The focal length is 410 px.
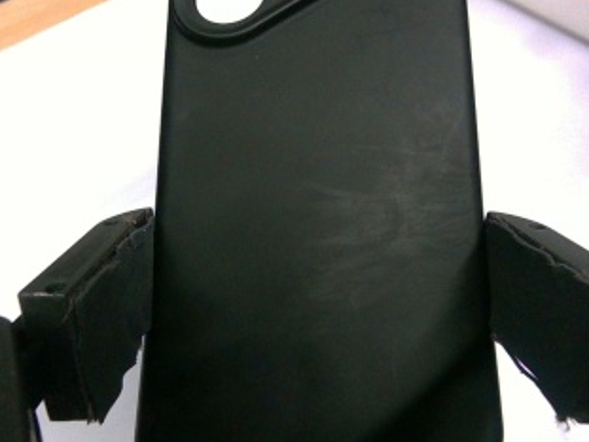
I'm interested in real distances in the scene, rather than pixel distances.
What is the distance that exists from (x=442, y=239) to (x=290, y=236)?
0.03 metres

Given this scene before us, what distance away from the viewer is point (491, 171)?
0.788 feet

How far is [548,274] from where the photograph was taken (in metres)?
0.07

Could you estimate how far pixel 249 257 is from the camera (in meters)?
0.08

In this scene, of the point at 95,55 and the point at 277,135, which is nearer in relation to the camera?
the point at 277,135

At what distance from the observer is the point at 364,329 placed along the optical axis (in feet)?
0.27

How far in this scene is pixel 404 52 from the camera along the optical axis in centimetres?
9.1

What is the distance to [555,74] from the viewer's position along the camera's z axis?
282 mm

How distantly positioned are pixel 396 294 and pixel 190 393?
4.4 centimetres

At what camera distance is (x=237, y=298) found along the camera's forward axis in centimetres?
8.0

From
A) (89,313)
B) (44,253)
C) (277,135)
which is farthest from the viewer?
(44,253)

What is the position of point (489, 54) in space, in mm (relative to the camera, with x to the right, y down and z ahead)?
(136, -117, 292)

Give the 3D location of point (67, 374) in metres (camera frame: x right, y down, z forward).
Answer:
(-0.036, 0.024, 0.063)

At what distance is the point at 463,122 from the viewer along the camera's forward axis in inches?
3.50

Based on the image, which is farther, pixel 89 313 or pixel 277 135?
pixel 277 135

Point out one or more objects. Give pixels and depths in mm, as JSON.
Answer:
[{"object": "case", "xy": [317, 183], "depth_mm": 84}]

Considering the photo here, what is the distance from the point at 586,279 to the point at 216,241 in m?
0.06

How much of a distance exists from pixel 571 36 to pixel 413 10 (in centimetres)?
28.3
